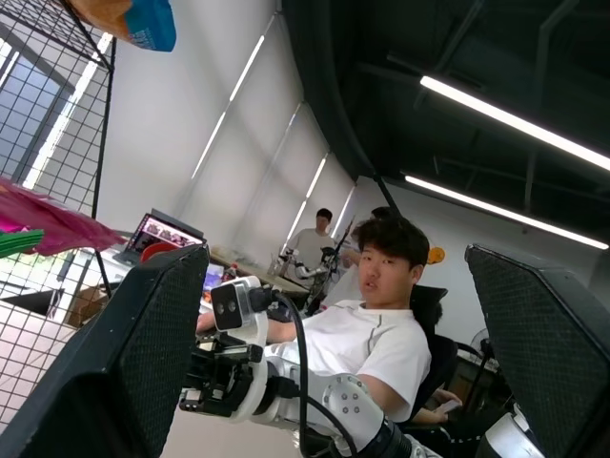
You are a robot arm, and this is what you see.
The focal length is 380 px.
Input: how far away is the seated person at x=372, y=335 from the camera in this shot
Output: Around 0.956 m
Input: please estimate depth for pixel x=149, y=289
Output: Around 0.069 m
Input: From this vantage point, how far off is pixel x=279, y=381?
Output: Around 0.319 m
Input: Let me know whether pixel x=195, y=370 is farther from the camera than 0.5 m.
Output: No
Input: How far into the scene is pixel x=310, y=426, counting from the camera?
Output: Around 0.338 m
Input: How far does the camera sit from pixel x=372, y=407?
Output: Around 0.342 m
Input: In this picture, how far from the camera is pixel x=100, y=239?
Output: Around 0.245 m
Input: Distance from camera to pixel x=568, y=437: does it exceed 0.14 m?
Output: No
